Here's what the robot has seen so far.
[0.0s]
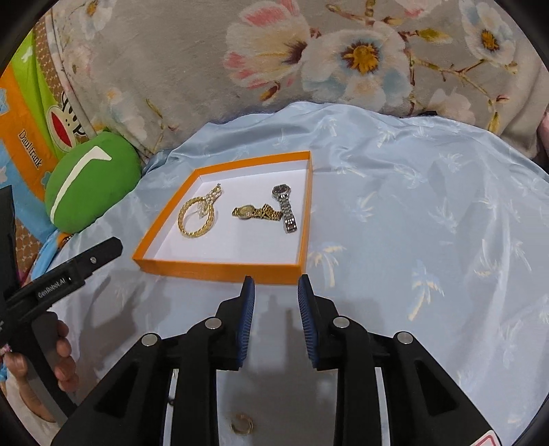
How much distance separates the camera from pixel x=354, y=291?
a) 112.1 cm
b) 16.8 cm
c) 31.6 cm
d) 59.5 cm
b)
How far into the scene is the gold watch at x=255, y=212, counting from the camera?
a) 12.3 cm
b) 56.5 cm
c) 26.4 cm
c)
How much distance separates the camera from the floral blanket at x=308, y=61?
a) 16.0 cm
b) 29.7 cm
b)
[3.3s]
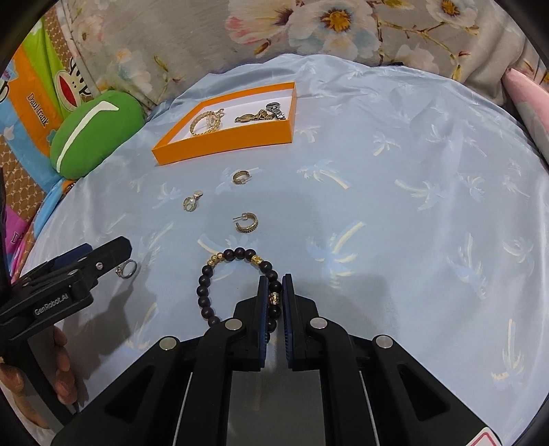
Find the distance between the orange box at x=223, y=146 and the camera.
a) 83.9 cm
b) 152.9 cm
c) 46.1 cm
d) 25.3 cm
d)
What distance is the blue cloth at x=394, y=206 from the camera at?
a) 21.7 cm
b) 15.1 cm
b)
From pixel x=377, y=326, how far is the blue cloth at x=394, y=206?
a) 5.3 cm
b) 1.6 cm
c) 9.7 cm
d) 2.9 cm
c)
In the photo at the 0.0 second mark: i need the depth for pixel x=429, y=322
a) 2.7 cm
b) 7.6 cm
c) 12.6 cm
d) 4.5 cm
c)
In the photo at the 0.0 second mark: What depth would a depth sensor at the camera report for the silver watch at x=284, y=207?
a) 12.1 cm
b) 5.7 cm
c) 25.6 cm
c)
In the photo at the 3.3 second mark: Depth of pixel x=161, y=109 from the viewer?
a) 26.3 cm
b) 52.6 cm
b)
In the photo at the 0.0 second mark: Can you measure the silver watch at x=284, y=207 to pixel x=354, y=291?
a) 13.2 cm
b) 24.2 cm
a)
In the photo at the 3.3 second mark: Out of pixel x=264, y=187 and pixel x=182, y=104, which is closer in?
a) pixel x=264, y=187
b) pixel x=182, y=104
a)
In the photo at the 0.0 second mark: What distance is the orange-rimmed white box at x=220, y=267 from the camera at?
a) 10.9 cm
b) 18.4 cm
b)
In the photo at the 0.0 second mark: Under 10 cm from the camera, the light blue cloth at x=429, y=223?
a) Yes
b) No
b)
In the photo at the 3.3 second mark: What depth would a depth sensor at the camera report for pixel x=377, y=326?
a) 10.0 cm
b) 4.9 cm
a)
